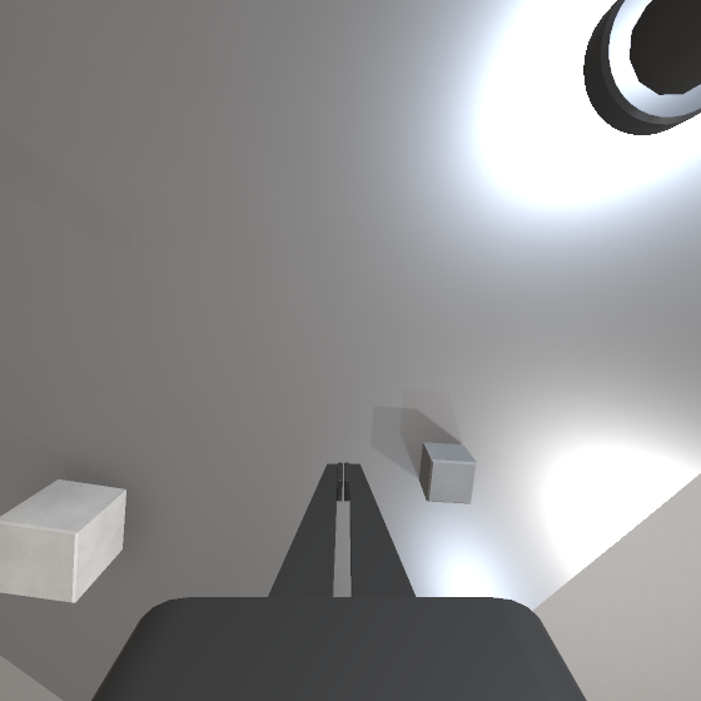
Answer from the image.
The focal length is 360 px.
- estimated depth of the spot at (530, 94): 245 millimeters.
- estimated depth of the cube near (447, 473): 255 millimeters.
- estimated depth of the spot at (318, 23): 238 millimeters.
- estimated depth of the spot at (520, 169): 252 millimeters.
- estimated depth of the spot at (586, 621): 1365 millimeters.
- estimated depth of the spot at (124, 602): 308 millimeters.
